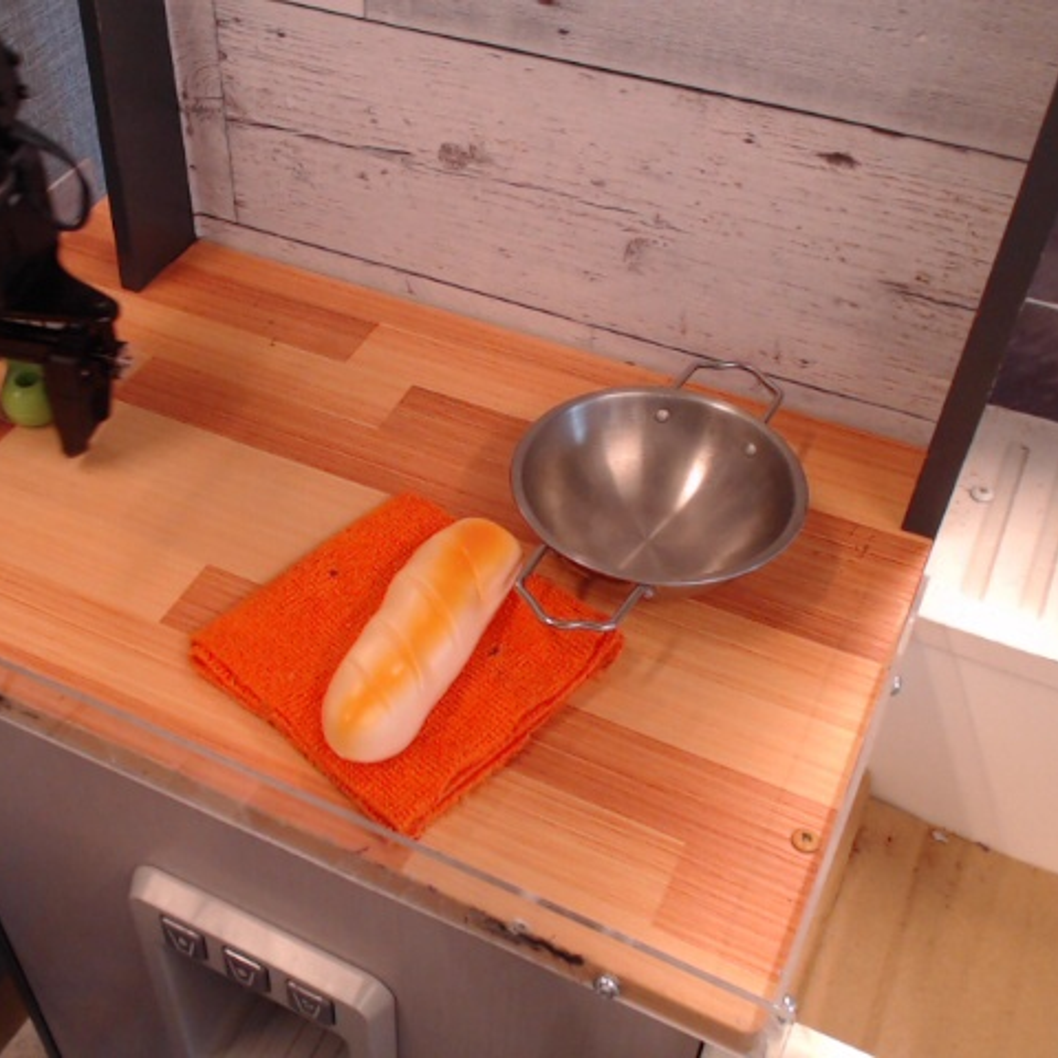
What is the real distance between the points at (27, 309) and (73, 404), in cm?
3.8
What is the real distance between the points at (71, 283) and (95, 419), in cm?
6.1
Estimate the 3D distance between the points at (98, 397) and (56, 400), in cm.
3.0
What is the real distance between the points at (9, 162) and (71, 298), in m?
0.050
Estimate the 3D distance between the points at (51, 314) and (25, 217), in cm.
3.5
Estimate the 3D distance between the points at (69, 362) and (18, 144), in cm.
7.5
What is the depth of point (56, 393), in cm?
48.2
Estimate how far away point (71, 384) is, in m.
0.476
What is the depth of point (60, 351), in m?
0.473
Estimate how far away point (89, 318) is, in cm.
46.2
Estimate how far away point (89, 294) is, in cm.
47.1
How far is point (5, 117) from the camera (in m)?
0.428
